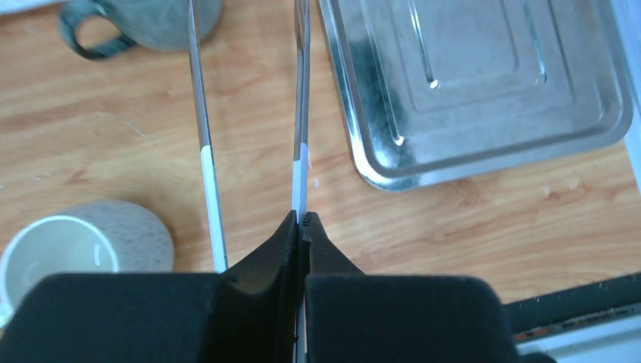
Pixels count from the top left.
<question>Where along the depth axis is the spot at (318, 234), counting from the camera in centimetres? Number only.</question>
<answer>11.6</answer>
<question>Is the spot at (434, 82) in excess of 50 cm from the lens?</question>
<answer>Nope.</answer>
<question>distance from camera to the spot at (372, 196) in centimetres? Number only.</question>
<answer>29.9</answer>
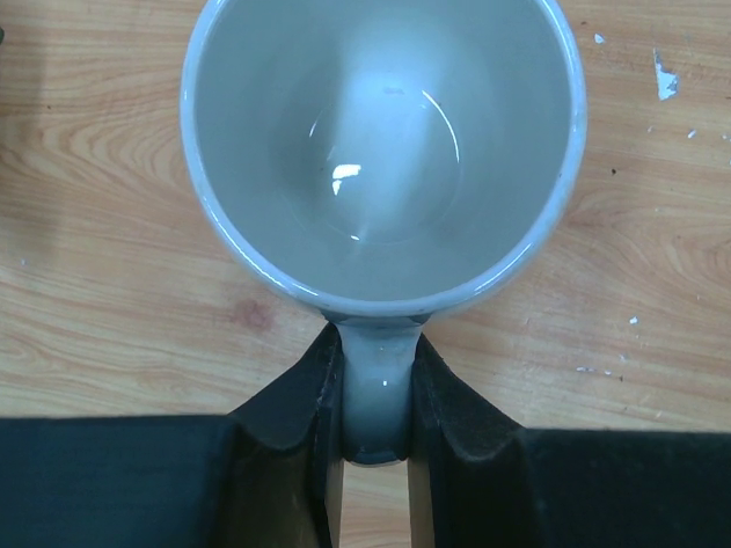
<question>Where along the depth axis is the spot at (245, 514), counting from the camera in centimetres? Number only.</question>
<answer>4.4</answer>
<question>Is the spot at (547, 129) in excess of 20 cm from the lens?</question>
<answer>Nope.</answer>
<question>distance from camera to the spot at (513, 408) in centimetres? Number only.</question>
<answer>18.8</answer>
